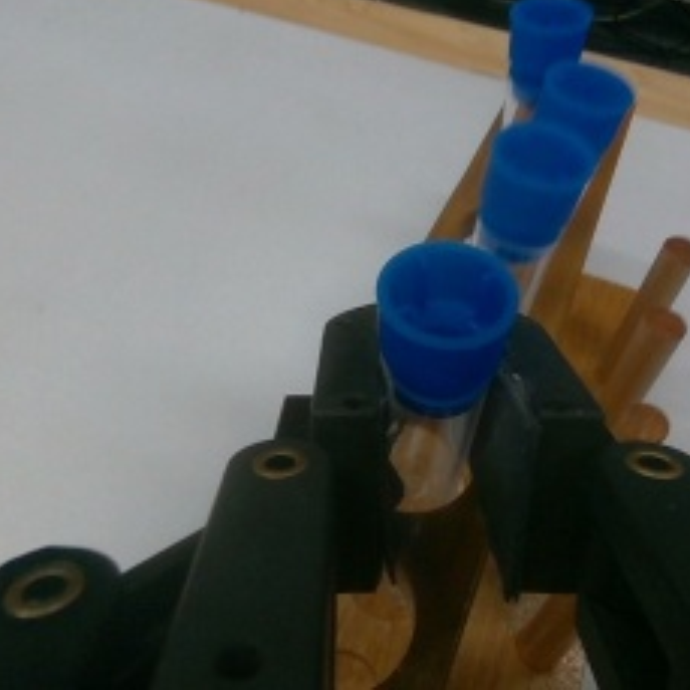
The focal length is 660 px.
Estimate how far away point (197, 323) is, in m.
0.24
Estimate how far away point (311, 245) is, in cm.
27.1
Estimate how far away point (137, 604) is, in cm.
6.2
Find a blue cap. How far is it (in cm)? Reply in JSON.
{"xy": [552, 16], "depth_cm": 13.5}
